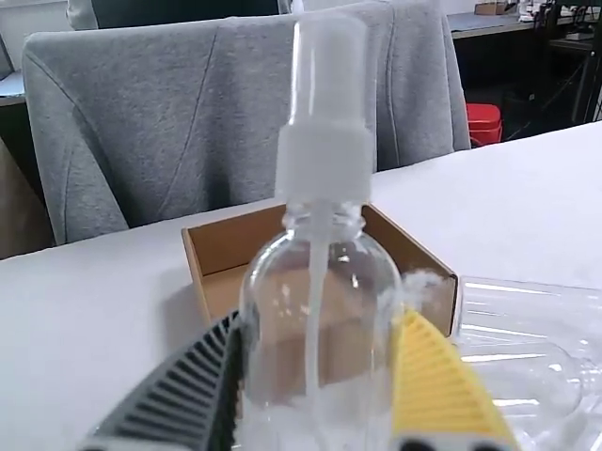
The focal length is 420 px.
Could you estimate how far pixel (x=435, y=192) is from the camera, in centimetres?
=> 47.6 cm
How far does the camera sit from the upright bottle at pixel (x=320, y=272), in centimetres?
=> 10.2 cm
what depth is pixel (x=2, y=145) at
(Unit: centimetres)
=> 117.2 cm
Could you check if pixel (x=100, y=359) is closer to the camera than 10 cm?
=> Nope
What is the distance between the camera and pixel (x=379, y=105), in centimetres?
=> 51.9 cm
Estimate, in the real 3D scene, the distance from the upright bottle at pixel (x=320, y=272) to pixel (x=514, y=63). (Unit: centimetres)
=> 211.8 cm
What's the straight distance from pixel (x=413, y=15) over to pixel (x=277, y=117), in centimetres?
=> 19.7 cm
